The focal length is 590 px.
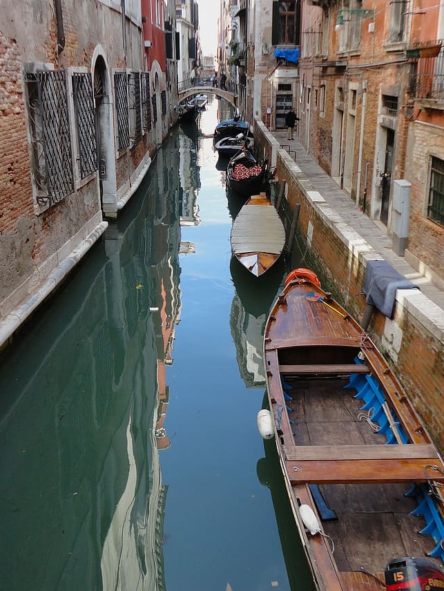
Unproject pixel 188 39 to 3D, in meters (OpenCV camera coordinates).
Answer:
(-2.95, -22.34, 50.62)

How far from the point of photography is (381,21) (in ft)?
31.9

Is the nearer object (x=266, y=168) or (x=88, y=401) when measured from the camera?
(x=88, y=401)

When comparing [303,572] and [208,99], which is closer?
[303,572]

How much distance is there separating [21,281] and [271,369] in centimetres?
351

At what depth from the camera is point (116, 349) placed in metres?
8.04

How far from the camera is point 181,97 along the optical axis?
38.2 meters

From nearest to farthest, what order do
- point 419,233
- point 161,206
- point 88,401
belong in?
point 88,401 → point 419,233 → point 161,206

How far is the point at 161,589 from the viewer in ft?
14.4

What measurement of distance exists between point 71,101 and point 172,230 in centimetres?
500

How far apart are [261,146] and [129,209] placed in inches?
311

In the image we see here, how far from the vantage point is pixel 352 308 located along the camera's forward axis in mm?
7887

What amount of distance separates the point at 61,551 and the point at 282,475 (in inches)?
78.1

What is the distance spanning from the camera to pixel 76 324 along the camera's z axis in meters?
8.51

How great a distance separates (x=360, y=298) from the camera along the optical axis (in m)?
7.43

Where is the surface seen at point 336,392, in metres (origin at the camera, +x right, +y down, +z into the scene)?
(1.16, 0.98, 6.10)

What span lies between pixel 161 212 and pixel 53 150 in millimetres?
6888

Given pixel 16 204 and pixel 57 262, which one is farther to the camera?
pixel 57 262

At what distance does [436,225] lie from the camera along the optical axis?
7.48 metres

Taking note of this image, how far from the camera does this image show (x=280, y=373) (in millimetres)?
5937

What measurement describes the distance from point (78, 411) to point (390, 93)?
6750mm

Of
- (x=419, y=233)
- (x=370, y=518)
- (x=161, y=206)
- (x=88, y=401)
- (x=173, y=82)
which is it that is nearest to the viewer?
(x=370, y=518)

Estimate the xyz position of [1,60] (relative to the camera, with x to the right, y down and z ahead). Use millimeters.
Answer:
(-2518, -2677, 6593)
